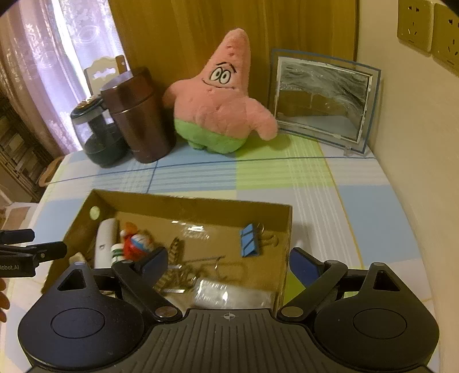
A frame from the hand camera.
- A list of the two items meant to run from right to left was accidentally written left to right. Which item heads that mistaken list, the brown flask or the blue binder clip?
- the brown flask
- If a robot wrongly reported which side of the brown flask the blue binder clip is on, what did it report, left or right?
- left
